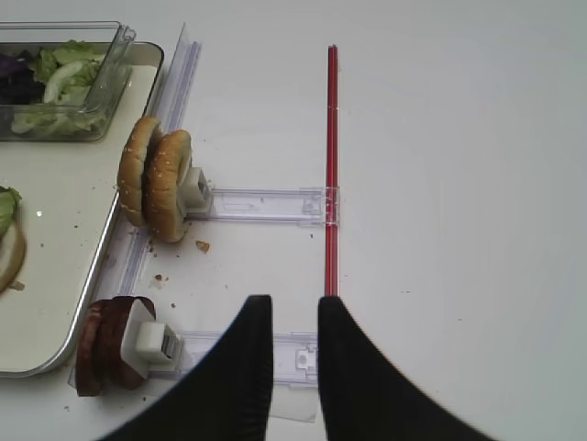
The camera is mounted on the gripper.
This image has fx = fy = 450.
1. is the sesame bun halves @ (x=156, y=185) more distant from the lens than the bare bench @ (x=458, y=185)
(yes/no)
No.
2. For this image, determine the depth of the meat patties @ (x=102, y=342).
11.0 inches.
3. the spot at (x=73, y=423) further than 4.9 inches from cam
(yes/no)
Yes.
